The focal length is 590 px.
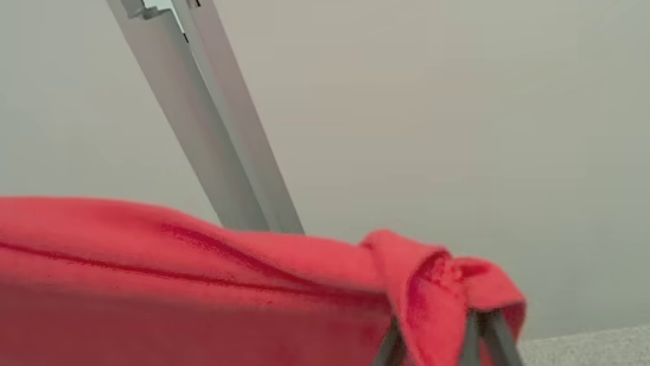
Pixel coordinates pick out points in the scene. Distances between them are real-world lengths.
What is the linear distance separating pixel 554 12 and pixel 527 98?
0.065 m

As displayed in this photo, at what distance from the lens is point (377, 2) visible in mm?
436

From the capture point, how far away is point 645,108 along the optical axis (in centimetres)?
43.4

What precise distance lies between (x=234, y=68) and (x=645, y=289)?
0.417 meters

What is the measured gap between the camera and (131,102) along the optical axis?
0.518 meters

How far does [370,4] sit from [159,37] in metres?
0.164

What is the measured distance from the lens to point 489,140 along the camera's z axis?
1.542ft

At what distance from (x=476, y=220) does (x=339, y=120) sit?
0.483 feet

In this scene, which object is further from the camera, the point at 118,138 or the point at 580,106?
the point at 118,138

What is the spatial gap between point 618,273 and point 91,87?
0.484 m

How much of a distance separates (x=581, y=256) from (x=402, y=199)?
175mm

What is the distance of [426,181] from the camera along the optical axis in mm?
497

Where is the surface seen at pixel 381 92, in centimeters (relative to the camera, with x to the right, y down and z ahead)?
(4.6, -7.0, 46.7)

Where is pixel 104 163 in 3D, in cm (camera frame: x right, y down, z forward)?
(-18.7, -1.5, 55.1)

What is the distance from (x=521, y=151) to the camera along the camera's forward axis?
469 mm

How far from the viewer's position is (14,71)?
0.522 metres

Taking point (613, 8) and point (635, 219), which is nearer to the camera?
point (613, 8)

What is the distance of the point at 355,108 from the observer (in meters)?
0.478

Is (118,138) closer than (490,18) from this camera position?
No

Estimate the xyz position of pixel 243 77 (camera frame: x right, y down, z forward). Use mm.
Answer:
(-59, -79, 482)

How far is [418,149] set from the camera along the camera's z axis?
1.589 feet
